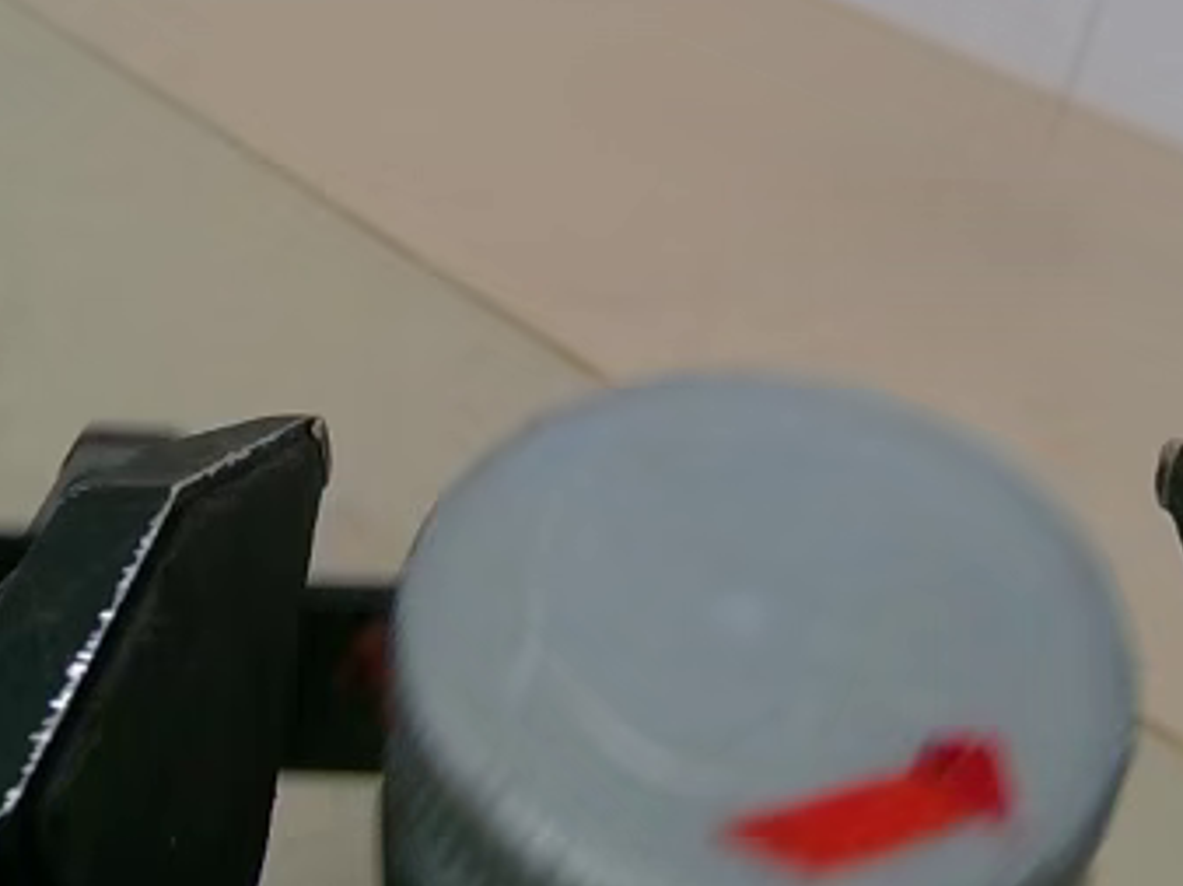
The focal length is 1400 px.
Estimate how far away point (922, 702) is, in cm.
8.0
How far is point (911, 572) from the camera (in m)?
0.088
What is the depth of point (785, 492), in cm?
9.1
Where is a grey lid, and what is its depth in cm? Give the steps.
Position in the image: (705, 604)
Opposite edges: (396, 642), (1132, 700)
Size in the image = sqrt((1132 - 396)**2 + (700 - 642)**2) = 738 px
Real size ~ 4.6 cm
Depth = focal length * real size / size in the image = 1400 * 4.6 / 738 = 8.7 cm
